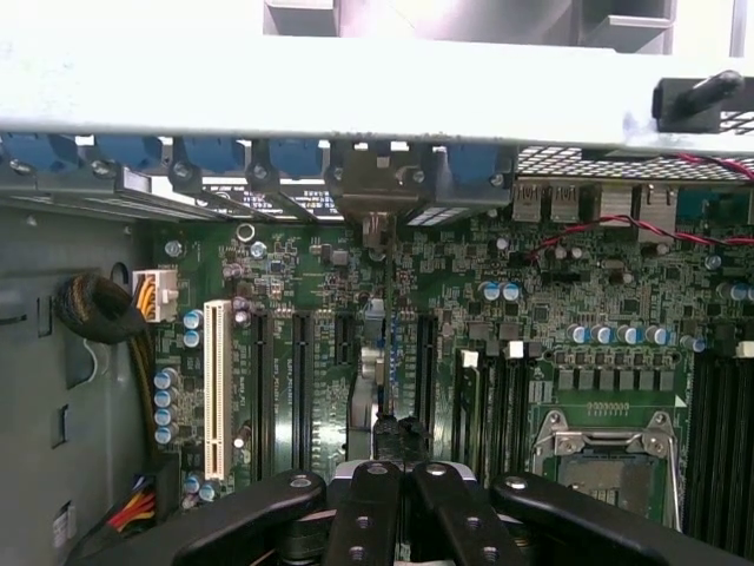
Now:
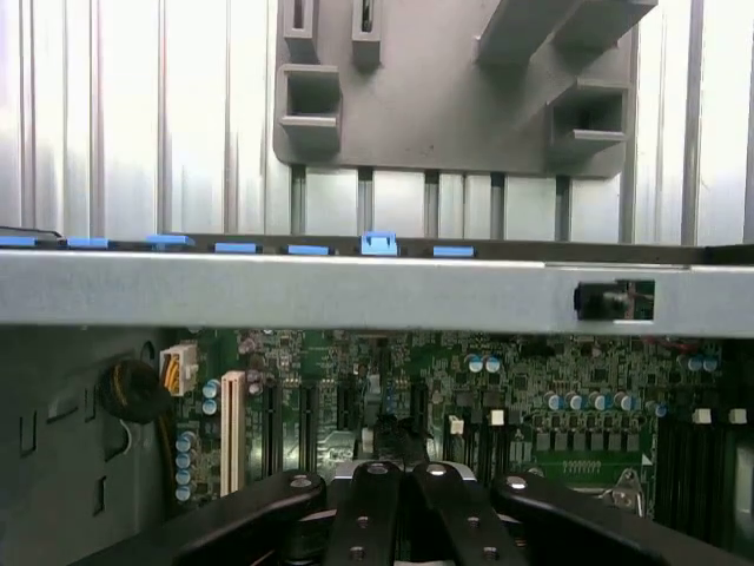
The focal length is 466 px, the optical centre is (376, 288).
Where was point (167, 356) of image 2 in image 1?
[141, 277]
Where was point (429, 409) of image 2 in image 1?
[438, 343]
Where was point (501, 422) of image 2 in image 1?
[520, 355]
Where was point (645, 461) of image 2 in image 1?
[678, 403]
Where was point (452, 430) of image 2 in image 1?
[465, 364]
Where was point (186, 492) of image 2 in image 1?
[167, 434]
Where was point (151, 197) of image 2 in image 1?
hidden
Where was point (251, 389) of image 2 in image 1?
[238, 318]
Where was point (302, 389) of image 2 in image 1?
[295, 319]
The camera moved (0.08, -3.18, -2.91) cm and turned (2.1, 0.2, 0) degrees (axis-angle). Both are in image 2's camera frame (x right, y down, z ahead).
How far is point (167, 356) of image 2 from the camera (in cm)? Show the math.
Match in image 1: (141, 277)
Lens distortion: small
Corrected for the turn = (141, 277) rotated by (-2.1, -0.2, 0) degrees = (139, 294)
Parallax in y = 294 - 356 = -62 px
Pixels from centre = 294 - 288 = 6 px
Depth = (focal length × move down - pixels from centre × move ahead) / parallax = (466 × (-3.18) - 6 × (-2.91)) / (-62) = (-1481.88 - (-17.46)) / (-62) = -1464.42 / (-62) = 23.6 cm
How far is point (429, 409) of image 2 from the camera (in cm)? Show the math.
Match in image 1: (438, 343)
Lens distortion: small
Corrected for the turn = (438, 343) rotated by (-2.1, -0.2, 0) degrees = (437, 360)
Parallax in y = 360 - 409 = -49 px
Pixels from centre = 360 - 288 = 72 px
Depth = (focal length × move down - pixels from centre × move ahead) / parallax = (466 × (-3.18) - 72 × (-2.91)) / (-49) = (-1481.88 - (-209.52)) / (-49) = -1272.36 / (-49) = 26.0 cm
